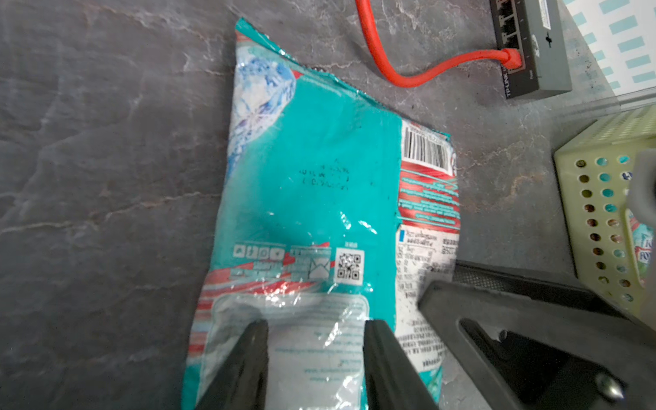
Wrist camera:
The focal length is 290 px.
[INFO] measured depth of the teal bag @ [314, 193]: 4.2in.
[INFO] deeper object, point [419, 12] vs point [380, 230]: Point [419, 12].
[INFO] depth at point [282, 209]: 3.9in.
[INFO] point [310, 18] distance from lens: 5.2in.
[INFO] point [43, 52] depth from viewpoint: 2.9in.
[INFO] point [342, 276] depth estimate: 4.4in.
